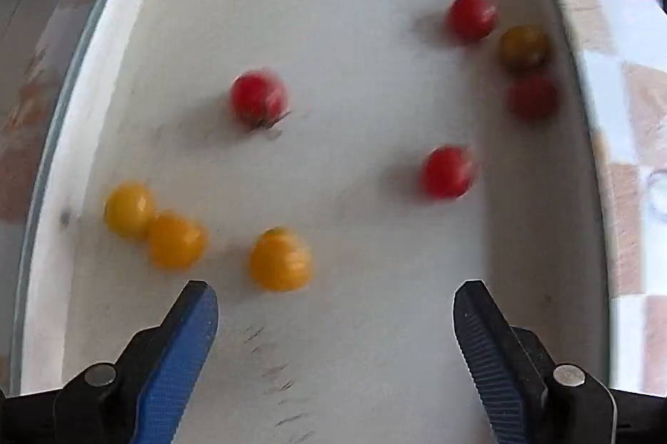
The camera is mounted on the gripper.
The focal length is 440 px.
Q1. Is the yellow cherry tomato near (281, 257) narrower than 0.44 inches or not? (yes/no)
A1. No

Q2. I need the red tomato near (471, 16) at the yellow cherry tomato near (281, 257). Do I move it left or right in the picture?
A2. Left

Q3. Direction in the image for moving the yellow cherry tomato near (281, 257) to the red tomato near (471, 16)? Answer up or down.
A3. Up

